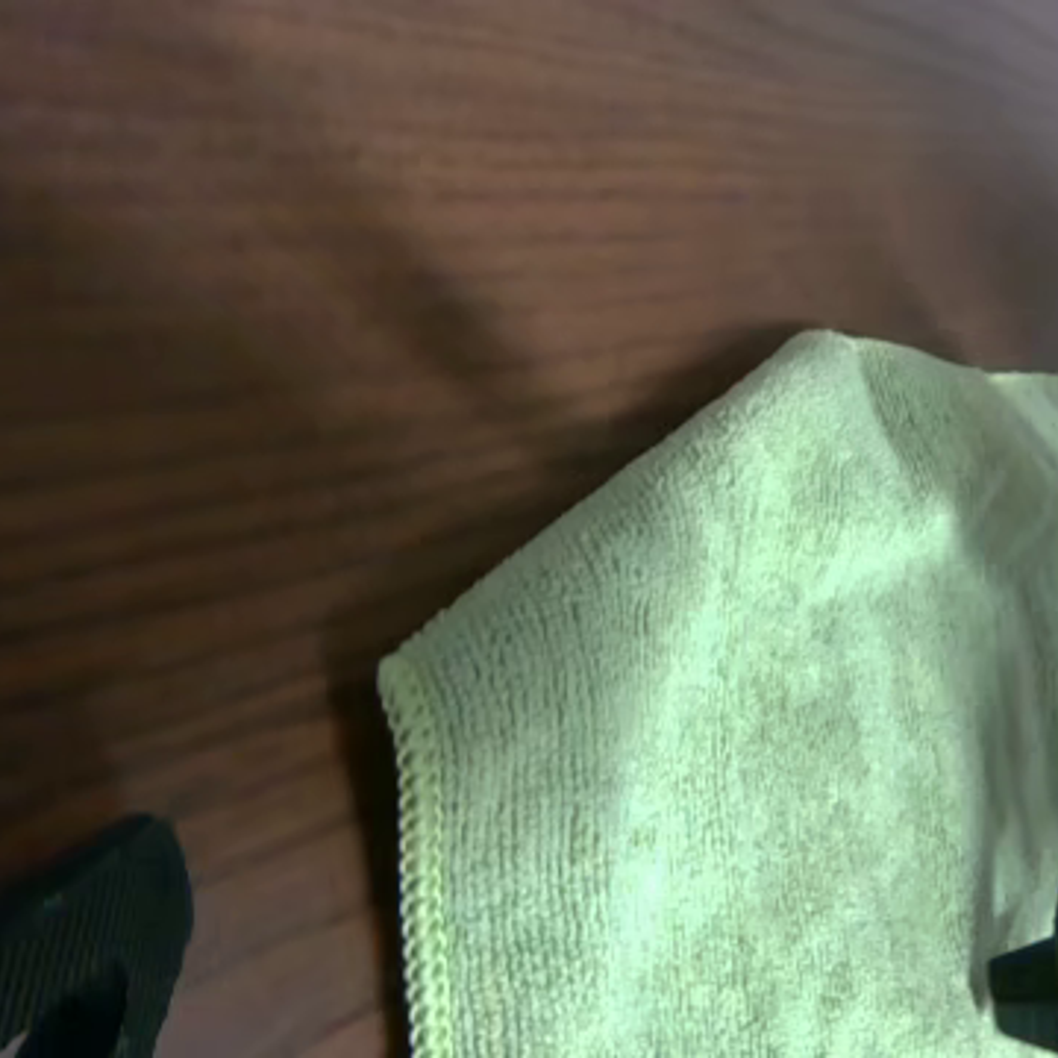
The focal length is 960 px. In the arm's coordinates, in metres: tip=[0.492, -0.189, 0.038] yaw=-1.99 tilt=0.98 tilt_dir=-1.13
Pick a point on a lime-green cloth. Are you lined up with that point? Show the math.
Lime-green cloth: at (780, 709)
Where the gripper would land if lowered vertically: (359, 834)
Gap right in the image ≈ 0.082 m
Gap up in the image ≈ 0.019 m
Image right, in the arm's axes = (cos(yaw), sin(yaw)) = (cos(-1.99), sin(-1.99)) = (-0.407, -0.913)
Image up, in the arm's axes = (-sin(yaw), cos(yaw)) = (0.913, -0.407)
Move = gap right × image right + gap up × image up = 0.082 × (-0.407, -0.913) + 0.019 × (0.913, -0.407) = (-0.016, -0.083) m
New position = tip + move = (0.492, -0.189) + (-0.016, -0.083) = (0.476, -0.272) m
Length of the move = √((-0.016)² + (-0.083)²) = 0.085 m
Lined up (within 0.02 m)? 0.085 ≥ 0.02, so no
